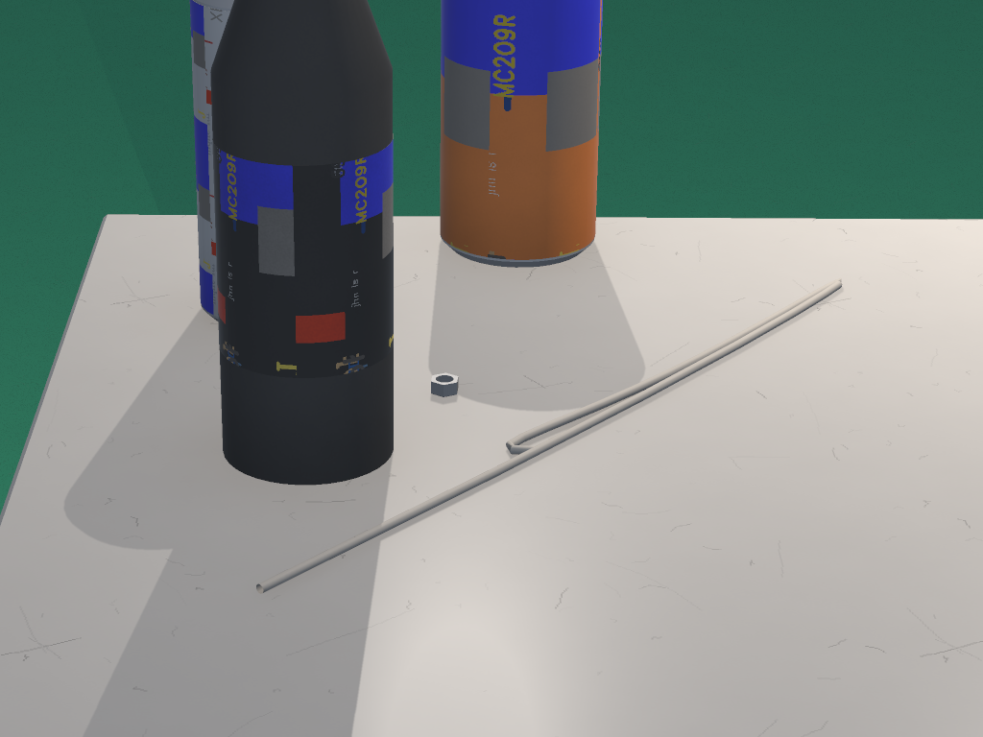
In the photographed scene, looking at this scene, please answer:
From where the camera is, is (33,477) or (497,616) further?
(33,477)

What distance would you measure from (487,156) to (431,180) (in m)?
2.496

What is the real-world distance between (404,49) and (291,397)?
329.3cm

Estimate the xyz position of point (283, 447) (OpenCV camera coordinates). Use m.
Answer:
(-0.070, 0.027, 0.854)

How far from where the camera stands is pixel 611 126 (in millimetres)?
3747

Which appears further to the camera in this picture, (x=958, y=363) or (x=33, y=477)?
(x=958, y=363)

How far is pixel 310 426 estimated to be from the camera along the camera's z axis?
850 mm

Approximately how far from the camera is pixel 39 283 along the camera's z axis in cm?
314.5

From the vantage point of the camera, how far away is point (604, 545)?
0.822m

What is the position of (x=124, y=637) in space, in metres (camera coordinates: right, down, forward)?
(-0.111, 0.082, 0.763)

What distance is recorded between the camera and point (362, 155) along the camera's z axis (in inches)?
32.29

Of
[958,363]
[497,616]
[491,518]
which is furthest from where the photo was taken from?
[958,363]

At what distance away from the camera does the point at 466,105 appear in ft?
3.357

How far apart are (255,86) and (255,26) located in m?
0.019

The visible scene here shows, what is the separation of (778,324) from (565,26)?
0.146 meters

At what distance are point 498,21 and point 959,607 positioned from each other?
33.5 centimetres

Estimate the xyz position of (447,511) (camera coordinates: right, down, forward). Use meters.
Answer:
(-0.015, 0.048, 0.842)

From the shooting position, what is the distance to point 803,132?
3730 millimetres

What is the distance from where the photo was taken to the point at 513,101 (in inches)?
39.92

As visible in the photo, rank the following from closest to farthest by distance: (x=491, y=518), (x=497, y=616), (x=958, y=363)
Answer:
(x=497, y=616) → (x=491, y=518) → (x=958, y=363)

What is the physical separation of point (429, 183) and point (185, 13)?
3.098 feet

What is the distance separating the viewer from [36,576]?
79.8cm
